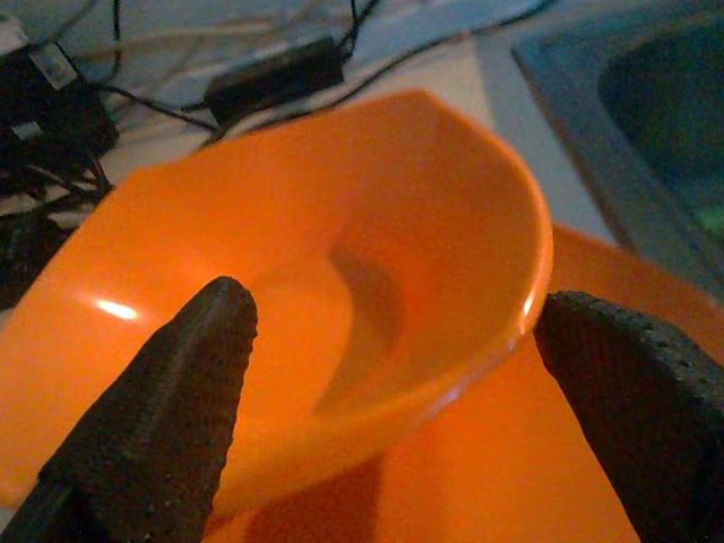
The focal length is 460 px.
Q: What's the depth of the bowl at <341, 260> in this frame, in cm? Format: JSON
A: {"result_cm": 22.0}
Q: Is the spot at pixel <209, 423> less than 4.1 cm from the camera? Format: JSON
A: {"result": false}
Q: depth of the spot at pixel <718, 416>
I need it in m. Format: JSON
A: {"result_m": 0.055}
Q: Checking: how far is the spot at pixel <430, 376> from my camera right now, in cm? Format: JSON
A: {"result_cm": 10.1}
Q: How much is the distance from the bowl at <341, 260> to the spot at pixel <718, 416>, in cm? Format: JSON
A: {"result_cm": 17.6}
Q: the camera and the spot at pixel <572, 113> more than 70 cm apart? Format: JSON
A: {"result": false}
